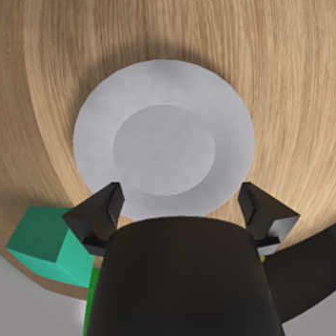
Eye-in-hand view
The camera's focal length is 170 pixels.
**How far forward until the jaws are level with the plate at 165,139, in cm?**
8.4 cm

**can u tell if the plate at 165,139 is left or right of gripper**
Left

